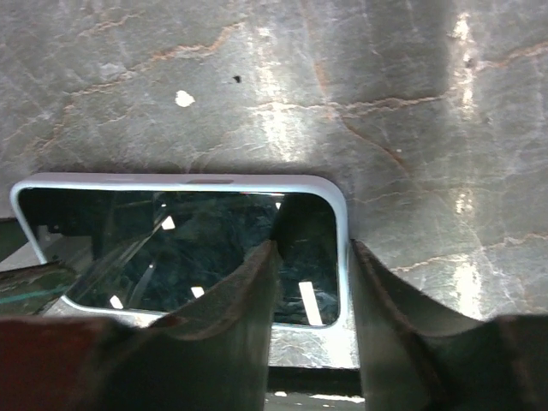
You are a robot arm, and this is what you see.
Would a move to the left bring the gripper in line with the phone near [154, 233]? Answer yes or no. Yes.
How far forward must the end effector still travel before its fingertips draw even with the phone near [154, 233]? 1.4 cm.
